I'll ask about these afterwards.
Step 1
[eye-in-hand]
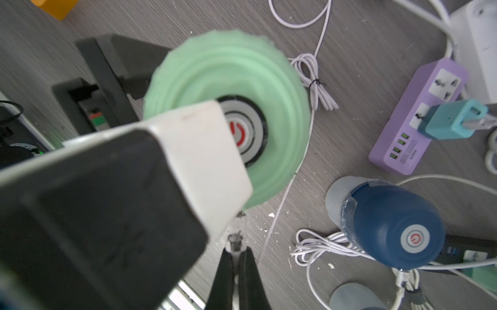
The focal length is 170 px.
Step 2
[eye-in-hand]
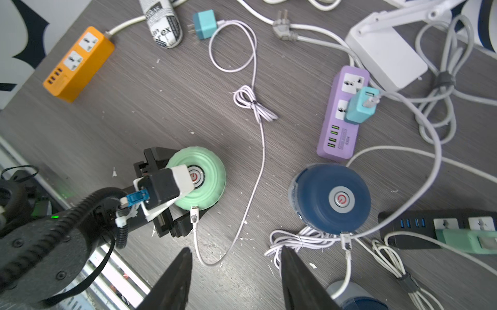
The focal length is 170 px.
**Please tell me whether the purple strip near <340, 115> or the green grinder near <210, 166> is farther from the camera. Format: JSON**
{"result": "purple strip"}

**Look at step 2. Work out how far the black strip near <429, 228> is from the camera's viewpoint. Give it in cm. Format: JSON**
{"result_cm": 26.8}

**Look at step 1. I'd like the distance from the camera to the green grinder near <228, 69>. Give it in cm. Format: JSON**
{"result_cm": 6.6}

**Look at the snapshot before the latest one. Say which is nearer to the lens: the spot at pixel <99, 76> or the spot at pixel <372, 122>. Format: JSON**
{"result": "spot at pixel <99, 76>"}

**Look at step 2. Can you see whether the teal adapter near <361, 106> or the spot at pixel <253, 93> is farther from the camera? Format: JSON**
{"result": "spot at pixel <253, 93>"}

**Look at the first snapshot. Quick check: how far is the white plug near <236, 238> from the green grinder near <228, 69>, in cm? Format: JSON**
{"result_cm": 6.8}

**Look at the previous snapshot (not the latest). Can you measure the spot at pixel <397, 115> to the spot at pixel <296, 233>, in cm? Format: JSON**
{"result_cm": 23.3}

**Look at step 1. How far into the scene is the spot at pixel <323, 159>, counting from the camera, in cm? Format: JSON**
{"result_cm": 28.7}

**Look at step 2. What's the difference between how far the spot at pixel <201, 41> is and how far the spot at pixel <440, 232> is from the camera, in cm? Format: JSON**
{"result_cm": 12.4}

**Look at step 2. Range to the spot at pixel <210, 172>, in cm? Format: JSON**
{"result_cm": 22.9}

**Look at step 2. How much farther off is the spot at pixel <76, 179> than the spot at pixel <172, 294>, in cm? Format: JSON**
{"result_cm": 29.7}

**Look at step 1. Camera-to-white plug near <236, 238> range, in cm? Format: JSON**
{"result_cm": 8.1}

